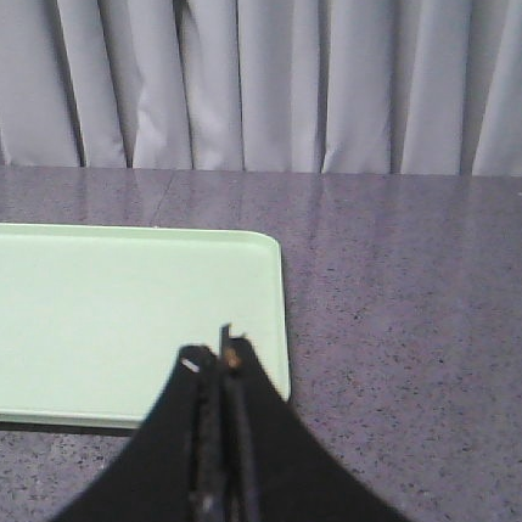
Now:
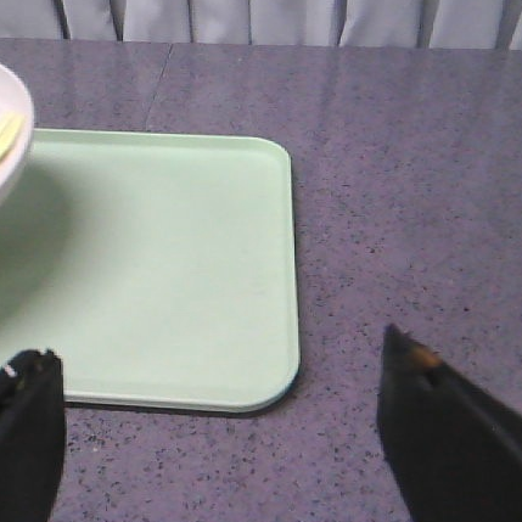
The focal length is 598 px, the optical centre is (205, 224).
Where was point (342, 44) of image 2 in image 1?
[324, 171]
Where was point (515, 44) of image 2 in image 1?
[476, 171]
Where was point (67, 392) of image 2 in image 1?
[79, 416]
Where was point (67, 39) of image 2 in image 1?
[83, 167]
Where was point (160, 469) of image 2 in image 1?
hidden
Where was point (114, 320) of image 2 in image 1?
[122, 367]
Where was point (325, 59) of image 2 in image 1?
[310, 181]
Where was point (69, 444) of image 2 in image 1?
[79, 462]
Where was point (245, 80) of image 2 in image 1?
[239, 196]
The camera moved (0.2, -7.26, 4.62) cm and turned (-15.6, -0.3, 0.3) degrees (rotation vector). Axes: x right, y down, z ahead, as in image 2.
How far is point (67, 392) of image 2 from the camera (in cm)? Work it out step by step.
In image 1: (79, 416)
Lens distortion: small
Corrected for the turn = (79, 416) rotated by (15.6, 0.3, -0.3) degrees = (89, 247)
Disparity in y = 247 - 392 = -145 px
Pixels from centre = 247 - 224 = 23 px
Depth = (focal length × move down - pixels from centre × move ahead) / disparity = (598 × (-7.26) - 23 × 4.62) / (-145) = (-4341.48 - 106.26) / (-145) = -4447.74 / (-145) = 30.7 cm
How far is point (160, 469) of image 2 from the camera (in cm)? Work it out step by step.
In image 1: hidden, so can't triangulate
Estimated depth ≈ 28.7 cm
